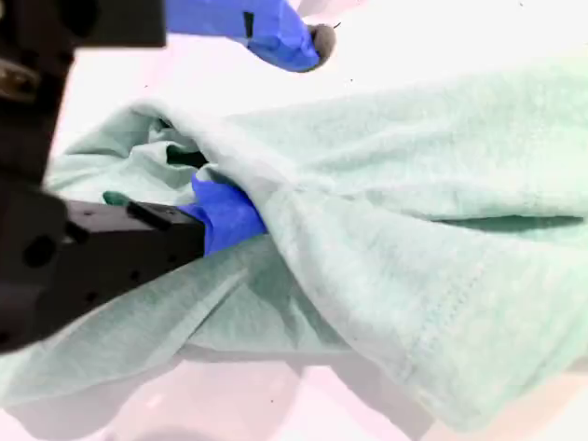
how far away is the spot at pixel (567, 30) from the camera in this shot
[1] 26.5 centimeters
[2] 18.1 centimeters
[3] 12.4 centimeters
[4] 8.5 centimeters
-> 2
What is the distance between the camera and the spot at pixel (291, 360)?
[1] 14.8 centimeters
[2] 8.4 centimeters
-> 1
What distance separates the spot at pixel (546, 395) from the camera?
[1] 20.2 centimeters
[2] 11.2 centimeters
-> 2
